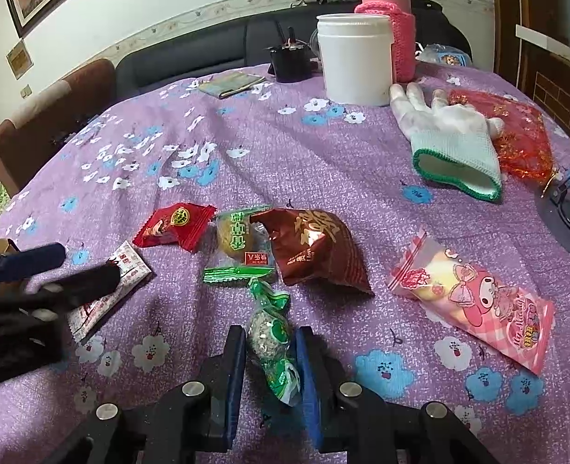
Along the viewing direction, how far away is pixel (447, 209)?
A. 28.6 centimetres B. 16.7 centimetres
B.
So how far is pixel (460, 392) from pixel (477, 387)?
1.0 centimetres
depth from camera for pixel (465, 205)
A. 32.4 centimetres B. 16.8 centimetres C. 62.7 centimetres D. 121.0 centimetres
B.
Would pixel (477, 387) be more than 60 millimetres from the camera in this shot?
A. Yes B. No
A.
